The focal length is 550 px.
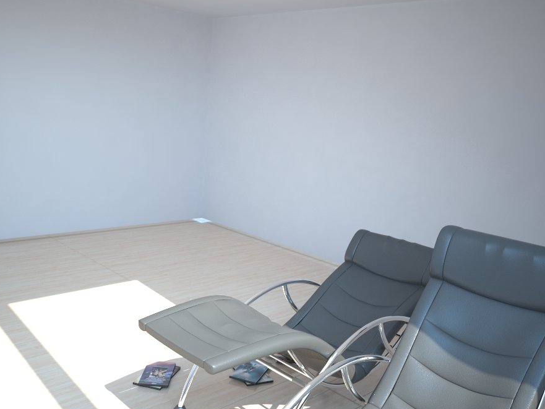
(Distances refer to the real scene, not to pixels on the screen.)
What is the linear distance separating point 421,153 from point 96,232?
13.7 feet

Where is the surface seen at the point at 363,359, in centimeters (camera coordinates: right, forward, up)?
(44, 264, -74)

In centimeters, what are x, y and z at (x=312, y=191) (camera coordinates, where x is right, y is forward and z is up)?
(48, 668, 16)

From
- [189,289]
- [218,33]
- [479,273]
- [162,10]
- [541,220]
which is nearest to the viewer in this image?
[479,273]

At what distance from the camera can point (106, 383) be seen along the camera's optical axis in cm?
345

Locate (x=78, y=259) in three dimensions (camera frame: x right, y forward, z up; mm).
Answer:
(-2096, 5917, -596)

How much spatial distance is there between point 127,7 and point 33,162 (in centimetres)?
225

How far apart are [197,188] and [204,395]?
16.3ft

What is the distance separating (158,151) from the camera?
7.55 metres

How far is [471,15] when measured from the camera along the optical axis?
202 inches

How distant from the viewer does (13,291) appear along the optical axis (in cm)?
486

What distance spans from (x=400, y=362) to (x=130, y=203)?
5.39m

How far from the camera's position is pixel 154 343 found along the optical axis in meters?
4.07

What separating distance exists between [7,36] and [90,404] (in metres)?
4.44

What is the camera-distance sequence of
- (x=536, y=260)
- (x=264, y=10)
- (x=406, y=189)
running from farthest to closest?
(x=264, y=10), (x=406, y=189), (x=536, y=260)

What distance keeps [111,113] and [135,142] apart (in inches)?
20.2

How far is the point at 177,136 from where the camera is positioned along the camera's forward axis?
7721 millimetres

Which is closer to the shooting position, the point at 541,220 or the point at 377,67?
the point at 541,220

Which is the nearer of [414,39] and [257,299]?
[257,299]

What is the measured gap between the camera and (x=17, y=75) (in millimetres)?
6084

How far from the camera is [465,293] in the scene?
2.79 m

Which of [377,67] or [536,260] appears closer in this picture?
[536,260]

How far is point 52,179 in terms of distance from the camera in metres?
6.58
